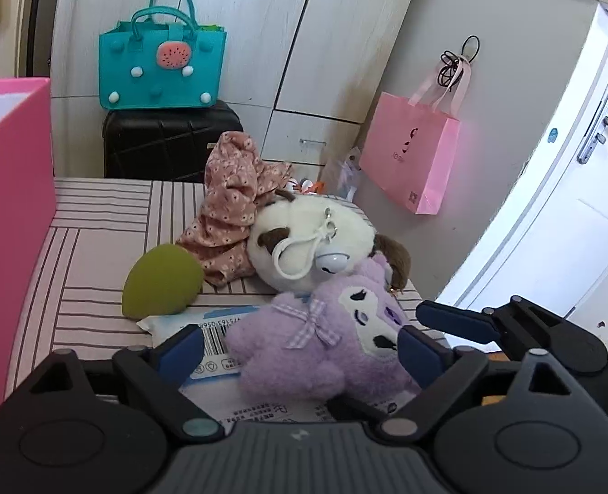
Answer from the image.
How much farther the teal bag located at 161,61 is than the floral pink cloth located at 232,202 from the camera: 426 millimeters.
The camera sees the spot at 128,156 at a depth of 711 millimeters.
The white plush dog located at 310,238 is at a depth of 199 millimeters.
Checking the black suitcase located at 160,143 against the white wipes packet located at 214,352, the one with less depth is the white wipes packet.
The distance from the camera to the pink paper bag located at 410,152 is 835 millimeters.
